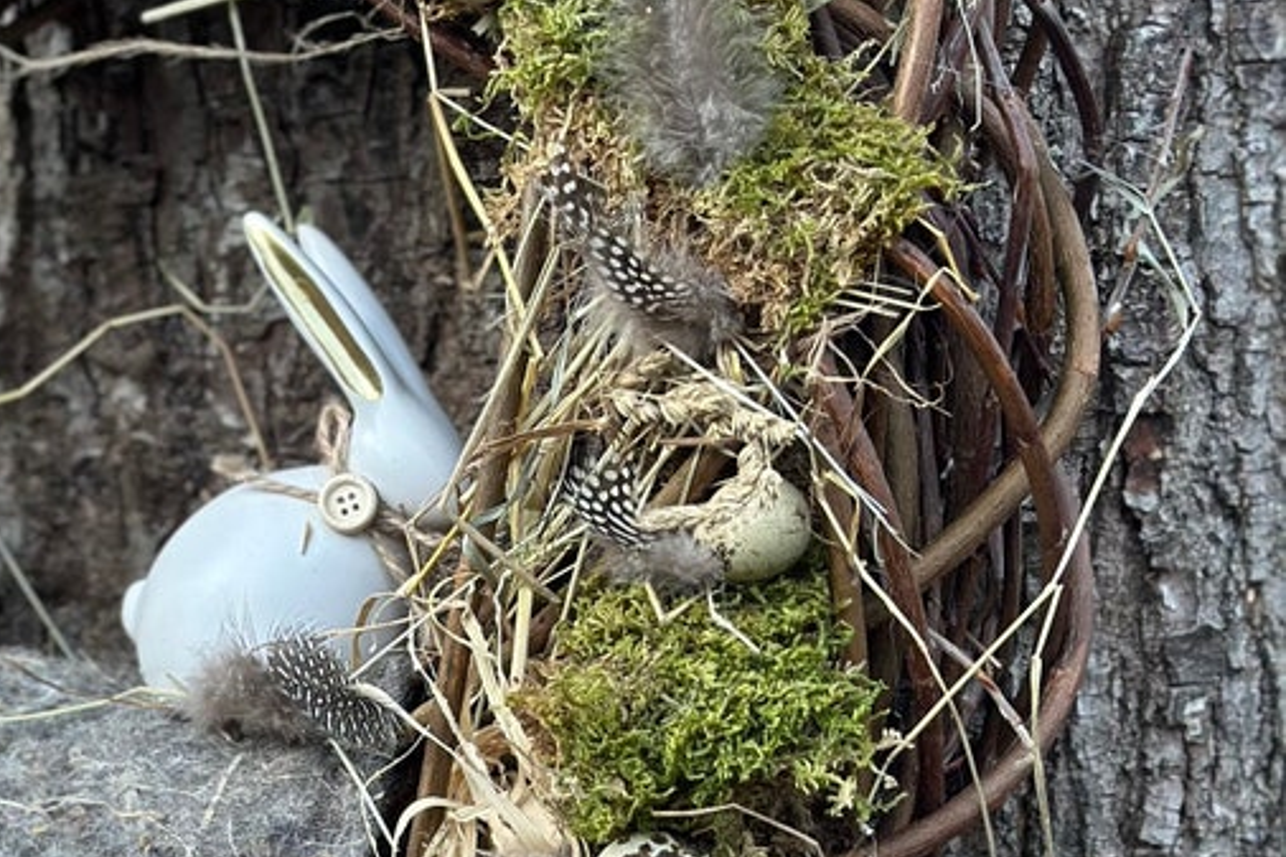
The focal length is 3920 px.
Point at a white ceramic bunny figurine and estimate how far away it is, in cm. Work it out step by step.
Pixel: (303, 509)
Edge pixels: (189, 687), (377, 301)
Apparent size = √((377 - 189)² + (687 - 301)²) = 429 px
True size ≈ 10.8 cm
Depth = focal length × true size / apparent size = 3920 × 10.8 / 429 = 98.7 cm
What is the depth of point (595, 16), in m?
0.916
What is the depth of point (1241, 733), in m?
1.027
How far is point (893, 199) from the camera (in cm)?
88.5
